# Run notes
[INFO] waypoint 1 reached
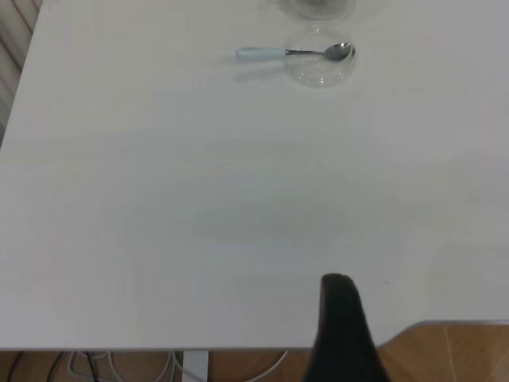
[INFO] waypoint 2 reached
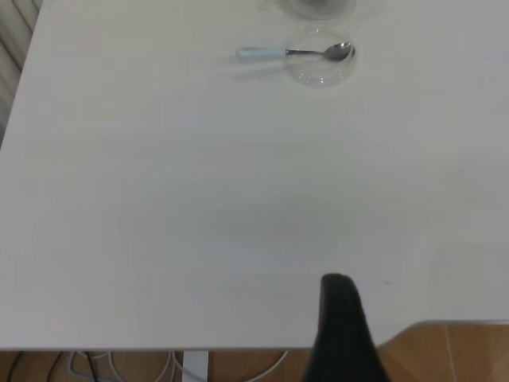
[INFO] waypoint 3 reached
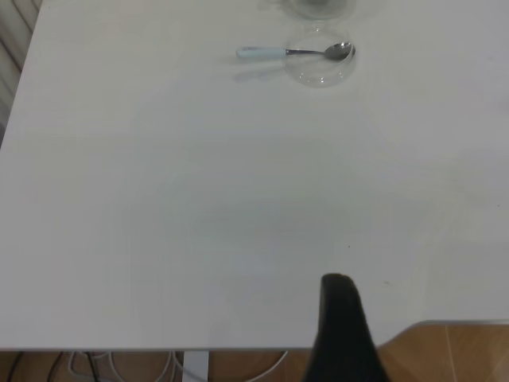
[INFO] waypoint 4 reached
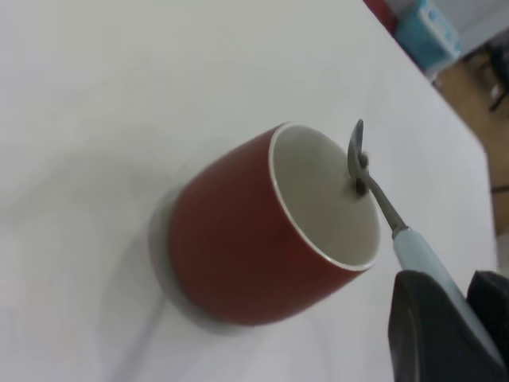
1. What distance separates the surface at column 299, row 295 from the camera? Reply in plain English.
Somewhere near 23 centimetres.
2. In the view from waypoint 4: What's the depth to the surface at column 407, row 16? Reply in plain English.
Around 125 centimetres.
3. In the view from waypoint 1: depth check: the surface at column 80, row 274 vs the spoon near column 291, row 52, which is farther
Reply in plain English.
The spoon near column 291, row 52 is the farther one.
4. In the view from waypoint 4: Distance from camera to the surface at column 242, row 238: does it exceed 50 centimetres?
no
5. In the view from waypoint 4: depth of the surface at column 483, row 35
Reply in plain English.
The depth is 129 centimetres.
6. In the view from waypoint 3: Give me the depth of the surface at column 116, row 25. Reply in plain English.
The camera is 62 centimetres from the surface at column 116, row 25.
